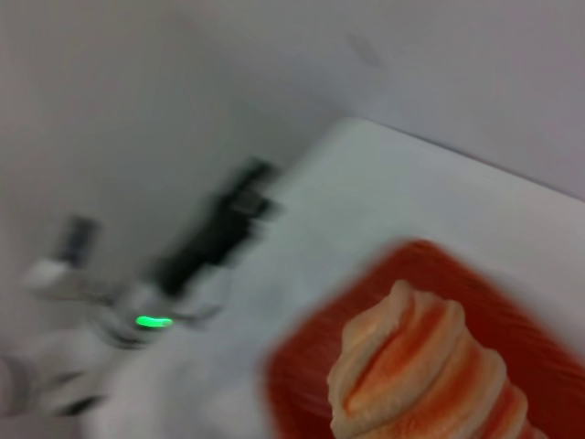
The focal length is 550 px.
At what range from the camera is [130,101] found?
75.9cm
